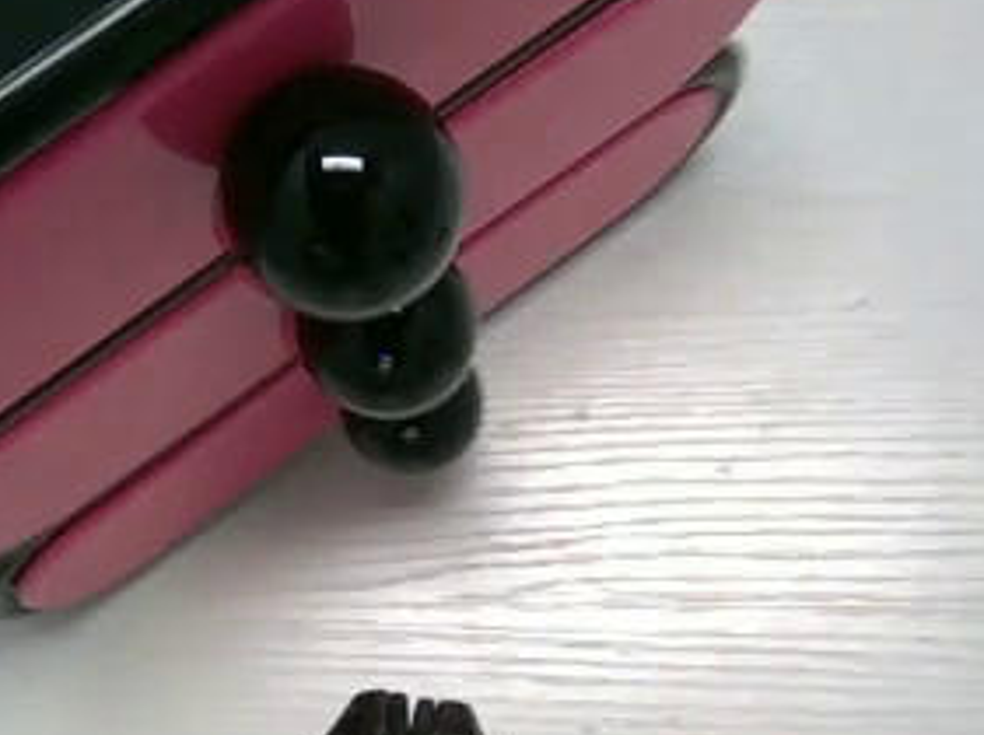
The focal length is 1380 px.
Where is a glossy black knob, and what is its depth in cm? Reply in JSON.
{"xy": [344, 194], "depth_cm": 16.3}
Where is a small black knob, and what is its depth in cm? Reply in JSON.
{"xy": [400, 362], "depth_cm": 21.7}
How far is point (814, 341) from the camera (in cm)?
32.4
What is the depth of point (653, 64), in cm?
23.7
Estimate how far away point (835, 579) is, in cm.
31.7
